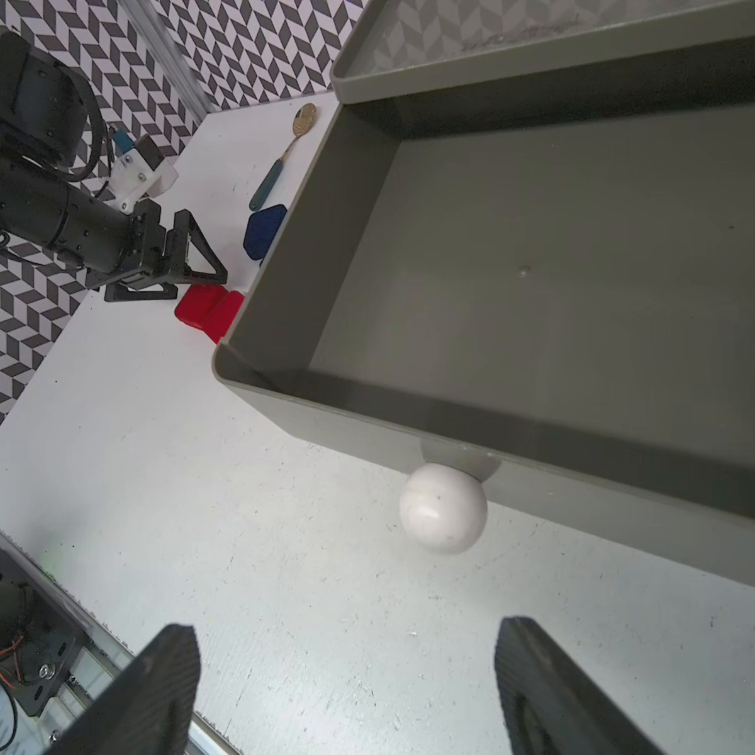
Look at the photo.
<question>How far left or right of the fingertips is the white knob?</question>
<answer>33 millimetres right.</answer>
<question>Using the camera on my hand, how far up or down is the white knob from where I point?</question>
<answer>1 millimetre up.</answer>
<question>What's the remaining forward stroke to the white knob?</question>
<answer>40 millimetres.</answer>
